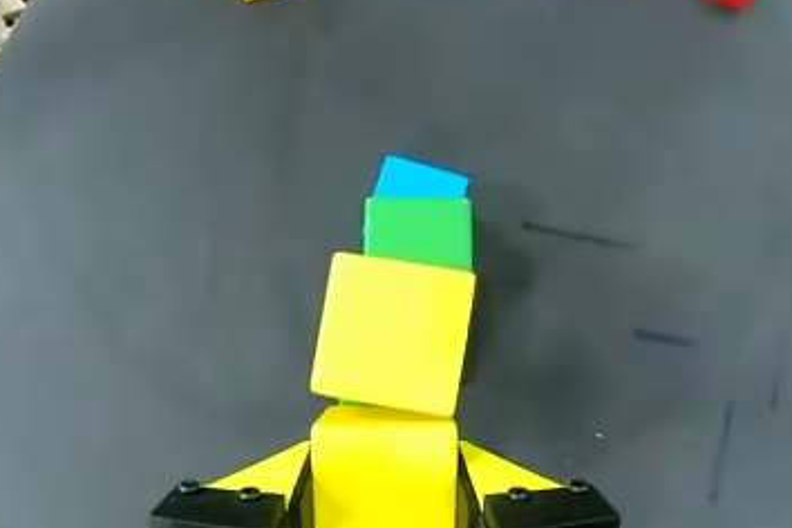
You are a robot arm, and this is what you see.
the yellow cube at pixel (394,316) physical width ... 2.9 cm.
